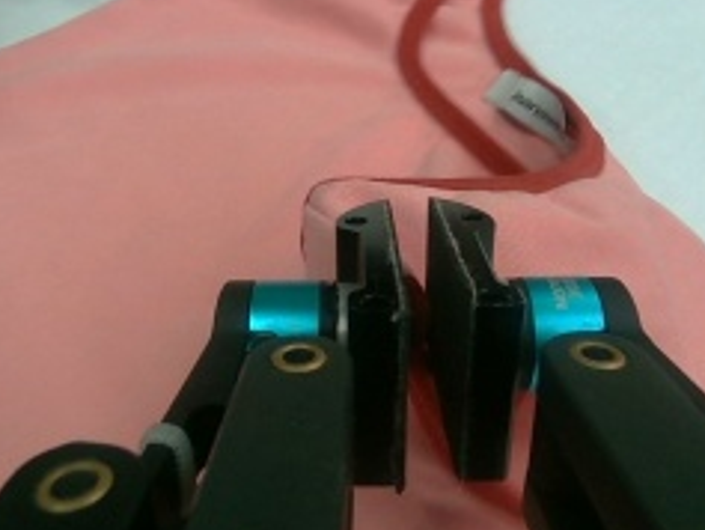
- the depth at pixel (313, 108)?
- 23.8 cm.
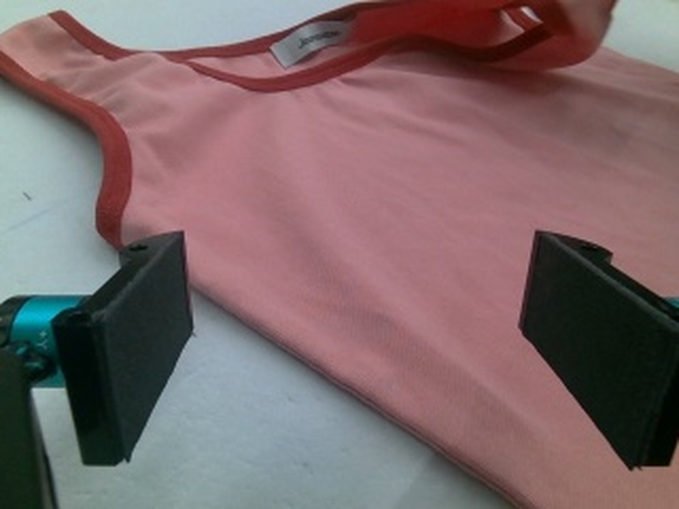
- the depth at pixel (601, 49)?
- 31.5 cm.
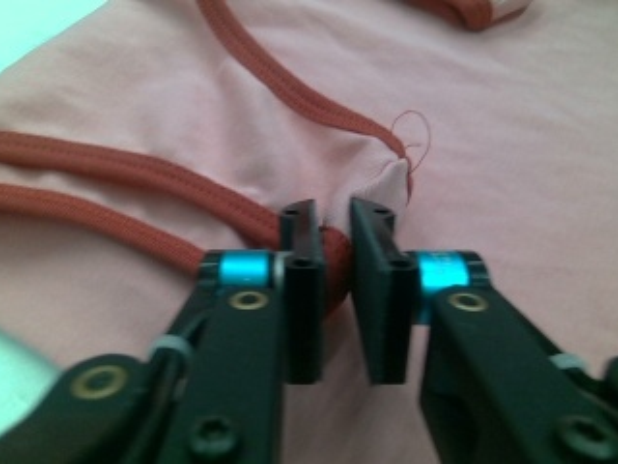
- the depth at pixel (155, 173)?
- 10.6 cm.
